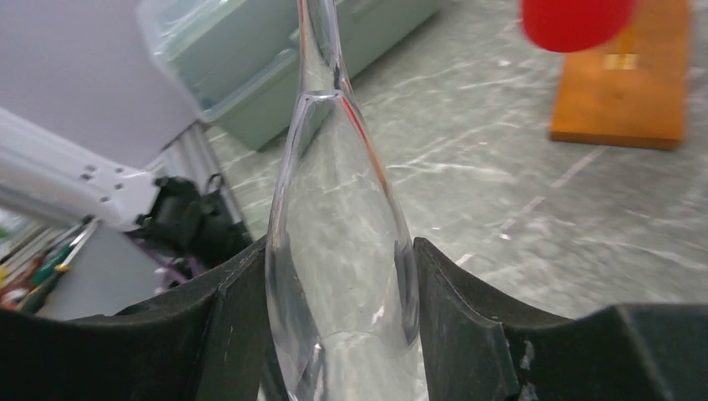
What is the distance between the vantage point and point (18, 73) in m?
0.53

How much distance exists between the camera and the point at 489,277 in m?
0.38

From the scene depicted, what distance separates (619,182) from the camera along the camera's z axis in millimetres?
375

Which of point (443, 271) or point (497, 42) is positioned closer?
point (443, 271)

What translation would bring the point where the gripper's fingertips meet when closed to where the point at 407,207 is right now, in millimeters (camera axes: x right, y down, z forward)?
(64, -8, 306)

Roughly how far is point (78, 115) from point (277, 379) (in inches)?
21.38

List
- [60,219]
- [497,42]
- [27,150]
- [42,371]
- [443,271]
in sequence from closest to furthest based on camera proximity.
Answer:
[42,371] → [443,271] → [27,150] → [497,42] → [60,219]

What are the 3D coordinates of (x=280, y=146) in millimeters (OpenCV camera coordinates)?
(-132, -85, 593)

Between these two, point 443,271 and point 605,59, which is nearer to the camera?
point 443,271

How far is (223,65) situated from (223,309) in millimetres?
480

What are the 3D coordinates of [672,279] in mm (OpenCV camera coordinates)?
(280, 72, 322)

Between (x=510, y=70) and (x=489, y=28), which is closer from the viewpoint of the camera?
(x=510, y=70)

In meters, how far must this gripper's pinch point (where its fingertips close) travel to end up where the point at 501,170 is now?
0.34

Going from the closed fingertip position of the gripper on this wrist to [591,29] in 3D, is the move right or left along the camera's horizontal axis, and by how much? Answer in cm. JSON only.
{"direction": "right", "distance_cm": 16.7}

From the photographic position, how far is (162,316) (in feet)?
0.23

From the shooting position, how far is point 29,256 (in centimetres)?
70.2

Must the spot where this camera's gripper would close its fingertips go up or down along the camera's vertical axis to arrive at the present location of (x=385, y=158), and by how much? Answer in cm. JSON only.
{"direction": "up", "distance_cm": 7.5}

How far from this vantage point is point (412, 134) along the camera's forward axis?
50.5cm

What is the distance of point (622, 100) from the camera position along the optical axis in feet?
1.29

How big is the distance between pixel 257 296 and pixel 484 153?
39.6cm

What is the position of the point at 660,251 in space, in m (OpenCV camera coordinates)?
(0.280, 0.049, 0.334)

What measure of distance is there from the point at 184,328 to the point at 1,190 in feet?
2.46

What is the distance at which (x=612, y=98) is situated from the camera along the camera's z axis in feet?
1.31

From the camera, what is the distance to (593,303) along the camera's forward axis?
1.099ft

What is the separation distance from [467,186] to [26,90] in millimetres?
659

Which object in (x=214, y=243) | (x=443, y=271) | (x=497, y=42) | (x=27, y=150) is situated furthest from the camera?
(x=497, y=42)

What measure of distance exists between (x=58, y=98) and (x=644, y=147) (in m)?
0.81
